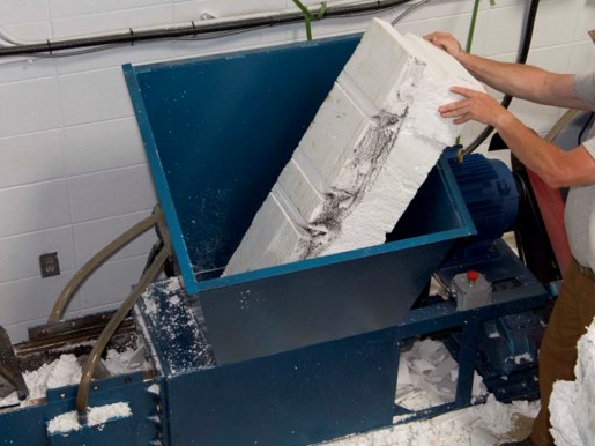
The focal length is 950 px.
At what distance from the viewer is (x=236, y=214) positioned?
3080 millimetres

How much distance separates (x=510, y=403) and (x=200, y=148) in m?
1.39

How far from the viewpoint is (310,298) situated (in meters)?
2.54

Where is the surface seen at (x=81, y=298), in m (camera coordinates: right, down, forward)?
(-0.80, 0.28, 3.47)

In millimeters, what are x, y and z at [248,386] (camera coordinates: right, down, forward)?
(-144, 486, 2810)

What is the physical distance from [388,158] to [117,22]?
3.34 ft

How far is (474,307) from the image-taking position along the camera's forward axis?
2967 mm

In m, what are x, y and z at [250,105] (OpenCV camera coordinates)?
(-0.14, -0.35, 2.89)

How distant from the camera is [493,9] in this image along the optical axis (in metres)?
3.49

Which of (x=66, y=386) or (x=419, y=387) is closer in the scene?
(x=66, y=386)

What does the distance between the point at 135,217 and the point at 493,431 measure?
1.44 m

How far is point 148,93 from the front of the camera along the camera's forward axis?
2.74 metres

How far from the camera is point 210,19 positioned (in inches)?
121

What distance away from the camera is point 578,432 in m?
2.09

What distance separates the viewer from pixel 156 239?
346 cm

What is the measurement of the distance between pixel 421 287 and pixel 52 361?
3.97 ft

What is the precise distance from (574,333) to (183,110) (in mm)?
1342

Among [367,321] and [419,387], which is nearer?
[367,321]

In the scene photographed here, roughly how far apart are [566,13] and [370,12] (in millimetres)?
825

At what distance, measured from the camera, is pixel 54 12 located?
9.53 ft
